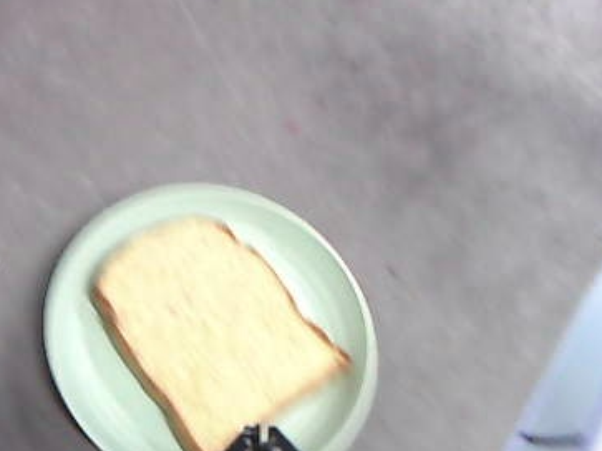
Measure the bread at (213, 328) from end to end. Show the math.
Actual size ≈ 14.4 cm
Opposite edges: (146, 232), (274, 416)
Size in pixels = √((274 - 146)² + (416 - 232)²) = 224 px
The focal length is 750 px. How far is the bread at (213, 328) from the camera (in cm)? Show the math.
Depth = focal length × actual size / size in pixels = 750 × 14.4 / 224 = 48.2 cm
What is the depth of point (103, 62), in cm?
55.4
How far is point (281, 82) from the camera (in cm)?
58.3
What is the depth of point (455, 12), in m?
0.659
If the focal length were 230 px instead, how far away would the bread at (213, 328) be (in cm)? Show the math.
Depth = focal length × actual size / size in pixels = 230 × 14.4 / 224 = 14.8 cm
